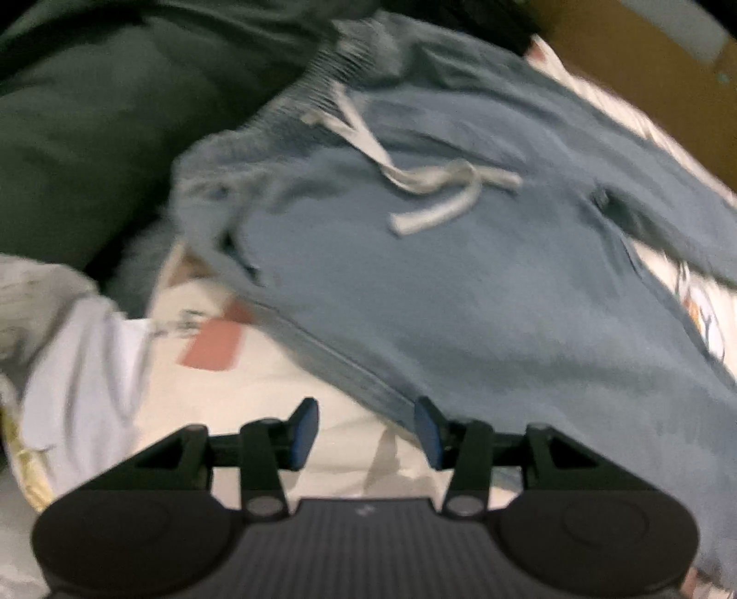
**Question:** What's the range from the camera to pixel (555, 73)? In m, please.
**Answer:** 0.343 meters

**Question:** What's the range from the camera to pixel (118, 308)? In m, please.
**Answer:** 0.250 meters

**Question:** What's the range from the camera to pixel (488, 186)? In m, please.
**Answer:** 0.260 meters

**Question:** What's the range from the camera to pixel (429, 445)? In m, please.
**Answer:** 0.109 meters

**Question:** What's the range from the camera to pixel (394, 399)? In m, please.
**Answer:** 0.196 meters

